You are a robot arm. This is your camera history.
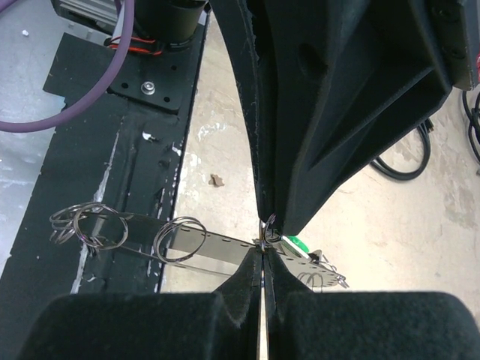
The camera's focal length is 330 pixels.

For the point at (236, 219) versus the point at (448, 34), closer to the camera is the point at (448, 34).
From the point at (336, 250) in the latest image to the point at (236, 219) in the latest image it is 5.1 inches.
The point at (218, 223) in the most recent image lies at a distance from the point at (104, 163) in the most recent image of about 4.6 inches.
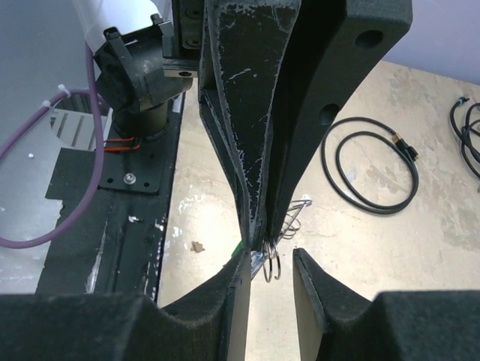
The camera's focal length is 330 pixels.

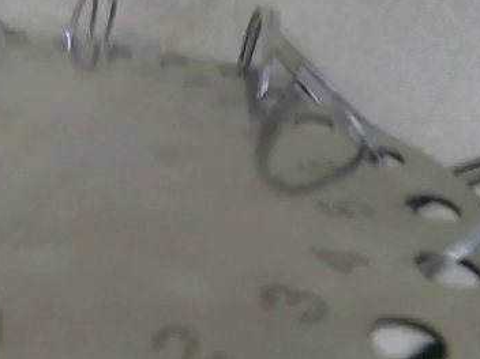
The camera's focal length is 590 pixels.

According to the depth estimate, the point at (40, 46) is 4.9 inches from the camera.
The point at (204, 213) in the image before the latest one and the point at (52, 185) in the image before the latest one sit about 6.7 inches from each other.
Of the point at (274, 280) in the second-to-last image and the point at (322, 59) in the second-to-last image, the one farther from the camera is the point at (274, 280) in the second-to-last image.
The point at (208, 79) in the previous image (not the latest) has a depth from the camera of 5.3 inches.
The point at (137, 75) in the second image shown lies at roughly 12.4 inches from the camera.
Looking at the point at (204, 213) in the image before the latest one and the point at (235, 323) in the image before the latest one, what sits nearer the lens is the point at (235, 323) in the image before the latest one.
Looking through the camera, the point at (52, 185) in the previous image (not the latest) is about 15.1 inches away.
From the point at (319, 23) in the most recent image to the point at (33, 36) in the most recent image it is 2.6 inches.
